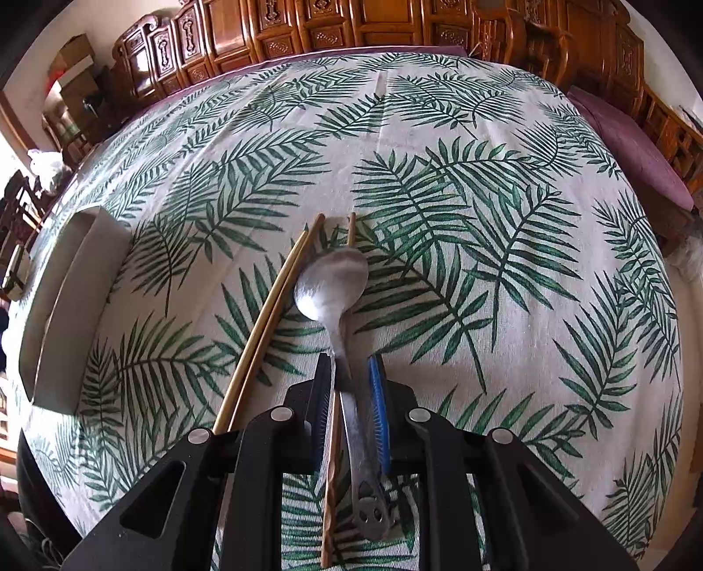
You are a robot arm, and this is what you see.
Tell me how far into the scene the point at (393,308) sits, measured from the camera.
0.14 m.

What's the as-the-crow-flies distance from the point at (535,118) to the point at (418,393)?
0.33 m.

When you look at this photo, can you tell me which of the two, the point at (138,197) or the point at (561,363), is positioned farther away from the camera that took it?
The point at (138,197).

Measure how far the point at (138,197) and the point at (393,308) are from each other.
0.33 m.

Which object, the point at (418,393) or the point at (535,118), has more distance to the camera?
The point at (535,118).

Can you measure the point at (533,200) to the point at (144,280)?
0.32 m.

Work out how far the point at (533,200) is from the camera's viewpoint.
0.16 m.

